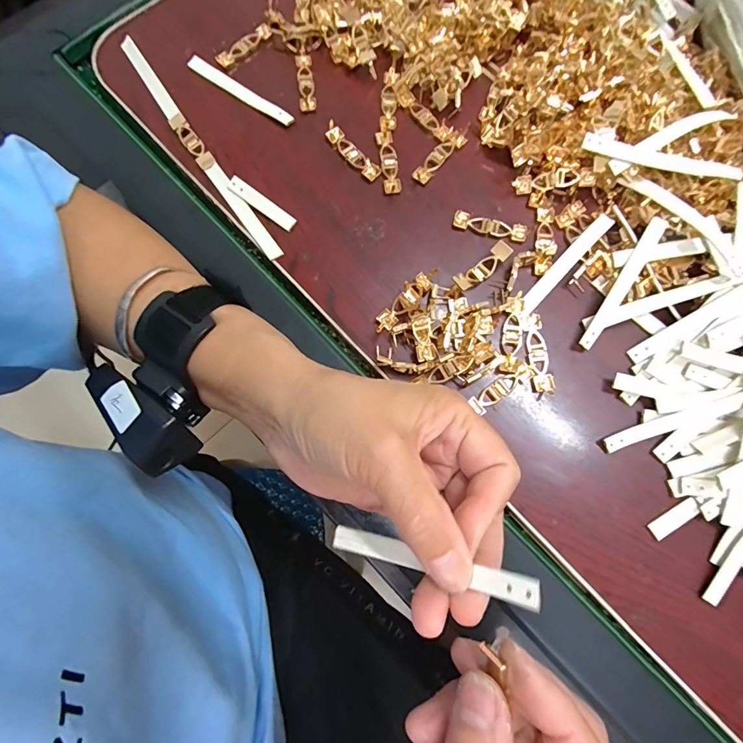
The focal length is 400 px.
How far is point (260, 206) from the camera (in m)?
0.275
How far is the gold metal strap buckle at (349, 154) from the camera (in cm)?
28.8
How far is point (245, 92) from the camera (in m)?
0.297
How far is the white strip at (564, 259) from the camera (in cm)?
26.5
